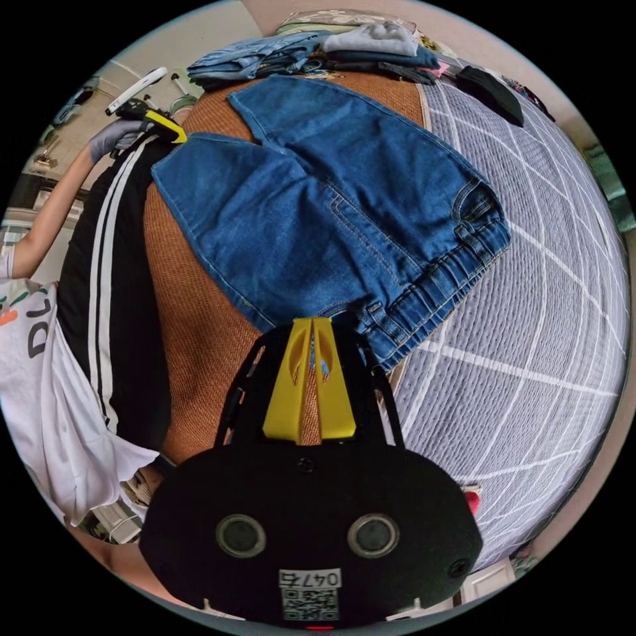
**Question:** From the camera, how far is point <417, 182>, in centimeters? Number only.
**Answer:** 19.4

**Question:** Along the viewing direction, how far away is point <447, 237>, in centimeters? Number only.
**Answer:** 19.3

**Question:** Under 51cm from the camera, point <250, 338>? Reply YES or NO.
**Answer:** YES

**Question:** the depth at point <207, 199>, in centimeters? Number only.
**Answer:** 25.7

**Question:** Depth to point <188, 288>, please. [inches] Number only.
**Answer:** 11.2

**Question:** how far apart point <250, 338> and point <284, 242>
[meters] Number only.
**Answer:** 0.148

